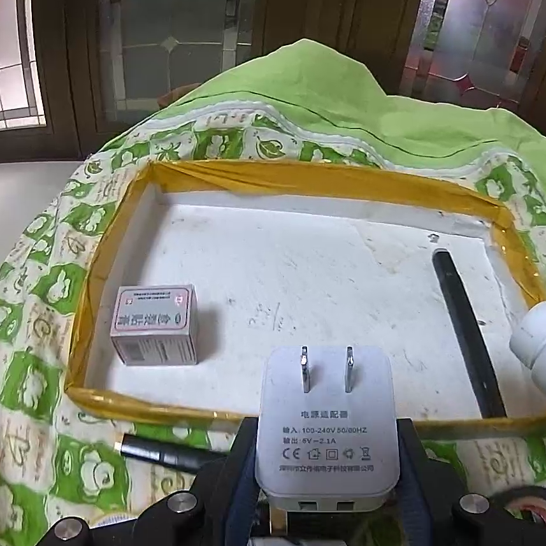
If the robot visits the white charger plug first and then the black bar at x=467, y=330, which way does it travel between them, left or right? right
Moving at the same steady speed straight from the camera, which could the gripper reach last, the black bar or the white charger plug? the black bar
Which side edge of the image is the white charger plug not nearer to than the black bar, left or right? right
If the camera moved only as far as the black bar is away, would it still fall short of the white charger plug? no
